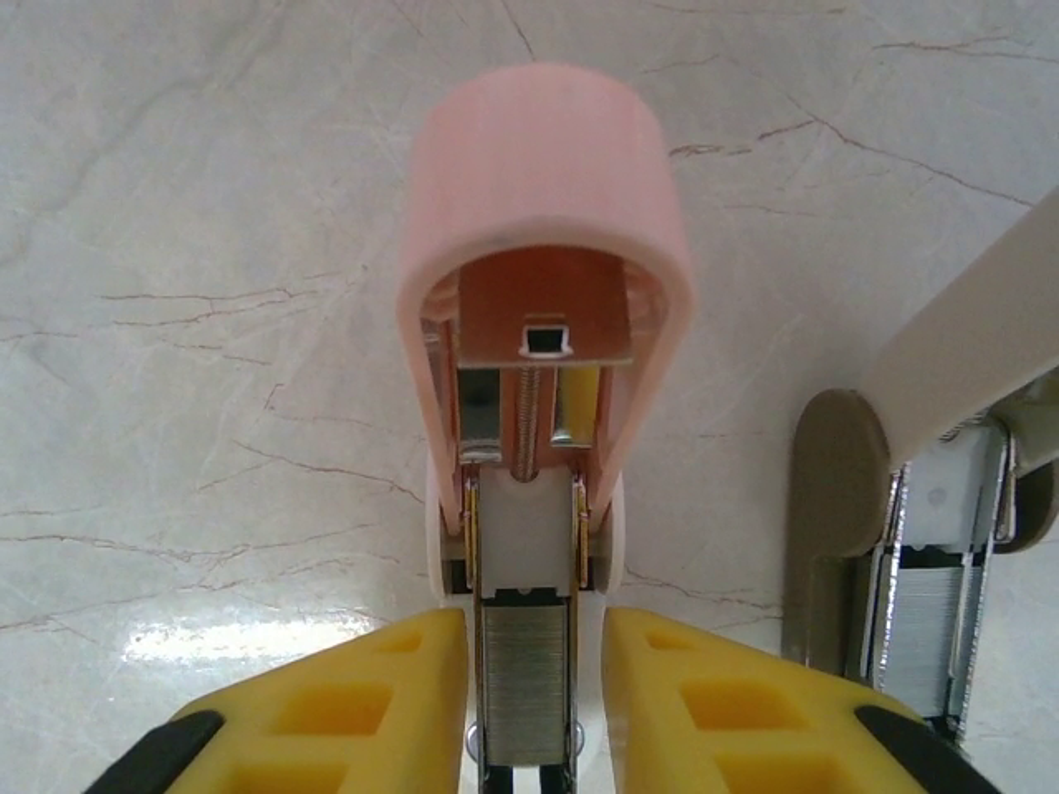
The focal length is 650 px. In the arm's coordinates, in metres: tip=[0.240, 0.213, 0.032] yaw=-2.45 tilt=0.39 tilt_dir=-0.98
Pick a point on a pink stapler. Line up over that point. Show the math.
Pink stapler: pixel (538, 182)
Going straight down, the gripper lands at: (531, 636)
Offset right in the picture ≈ -0.002 m
Offset up in the picture ≈ 0.052 m
Picture right, in the arm's axes = (cos(yaw), sin(yaw)) = (cos(-2.45), sin(-2.45)) = (-0.770, -0.638)
Picture up, in the arm's axes = (-sin(yaw), cos(yaw)) = (0.638, -0.770)
Move = offset right × picture right + offset up × picture up = -0.002 × (-0.770, -0.638) + 0.052 × (0.638, -0.770) = (0.035, -0.039) m
New position = tip + move = (0.240, 0.213) + (0.035, -0.039) = (0.275, 0.174) m
Distance to move = √(0.035² + (-0.039)²) = 0.052 m
Lined up to begin with (within 0.02 m)? 0.052 ≥ 0.02, so no
